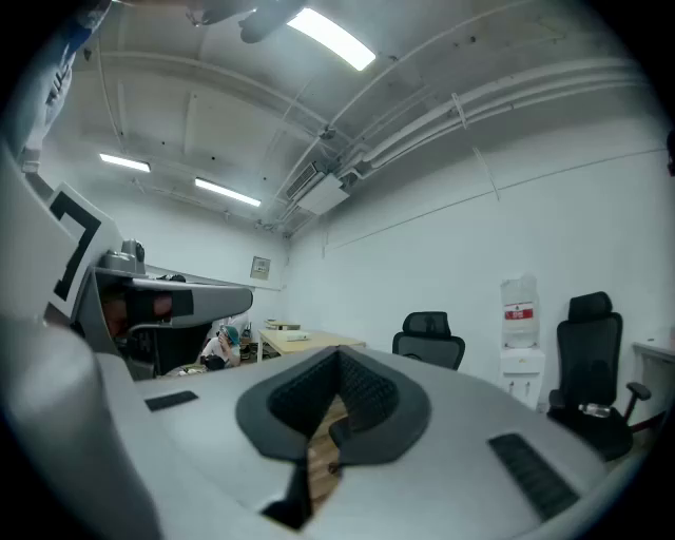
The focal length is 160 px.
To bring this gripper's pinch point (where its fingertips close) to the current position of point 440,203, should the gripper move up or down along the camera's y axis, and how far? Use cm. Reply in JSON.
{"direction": "up", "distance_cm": 69.6}

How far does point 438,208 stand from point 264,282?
3517 mm

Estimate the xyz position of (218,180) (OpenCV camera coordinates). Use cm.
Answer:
(-224.9, -167.4, 233.9)

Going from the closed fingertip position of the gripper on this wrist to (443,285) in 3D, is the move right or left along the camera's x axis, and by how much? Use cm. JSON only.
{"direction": "right", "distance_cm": 87.3}

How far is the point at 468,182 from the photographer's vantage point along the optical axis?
111.0 cm

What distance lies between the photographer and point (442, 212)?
1287mm

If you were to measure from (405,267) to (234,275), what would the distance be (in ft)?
10.741

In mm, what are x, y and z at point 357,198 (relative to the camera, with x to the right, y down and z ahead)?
(266, -1083, 2288)

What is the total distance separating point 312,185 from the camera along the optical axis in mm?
2062

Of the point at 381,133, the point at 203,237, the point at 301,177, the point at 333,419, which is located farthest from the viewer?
the point at 203,237

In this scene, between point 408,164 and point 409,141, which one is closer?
point 409,141

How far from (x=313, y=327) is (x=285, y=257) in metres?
2.048

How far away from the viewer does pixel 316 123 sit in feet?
5.221

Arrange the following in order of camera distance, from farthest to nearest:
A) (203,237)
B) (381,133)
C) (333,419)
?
(203,237), (381,133), (333,419)

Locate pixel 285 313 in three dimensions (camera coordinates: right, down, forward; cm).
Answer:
(-120.1, 96.4, 338.7)

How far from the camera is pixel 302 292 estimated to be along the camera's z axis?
116.38 inches

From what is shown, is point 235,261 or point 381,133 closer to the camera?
point 381,133

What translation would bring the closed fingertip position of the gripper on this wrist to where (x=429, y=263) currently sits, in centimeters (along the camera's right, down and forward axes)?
(81.5, -11.8, 121.4)

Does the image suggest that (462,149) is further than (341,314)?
No

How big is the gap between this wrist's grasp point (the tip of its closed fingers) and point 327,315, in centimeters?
224.5

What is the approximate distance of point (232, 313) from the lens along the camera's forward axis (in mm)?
100

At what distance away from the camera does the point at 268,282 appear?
3519 millimetres

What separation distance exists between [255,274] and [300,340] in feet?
8.027

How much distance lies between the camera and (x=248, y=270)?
3255 mm

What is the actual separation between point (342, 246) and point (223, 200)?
8.786 feet

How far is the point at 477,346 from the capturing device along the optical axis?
887 millimetres

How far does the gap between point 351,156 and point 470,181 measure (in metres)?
1.298
